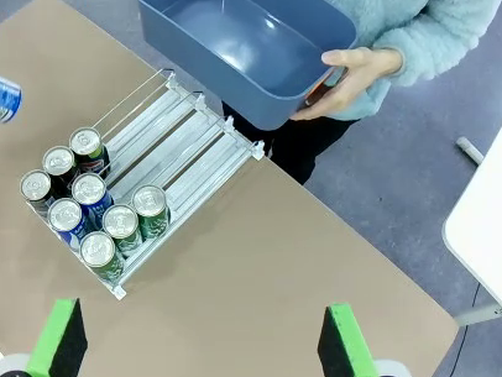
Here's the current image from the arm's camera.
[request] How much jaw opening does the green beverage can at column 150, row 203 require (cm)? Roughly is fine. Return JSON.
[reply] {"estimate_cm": 4}
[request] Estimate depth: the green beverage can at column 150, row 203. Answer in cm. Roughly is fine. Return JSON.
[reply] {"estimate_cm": 64}
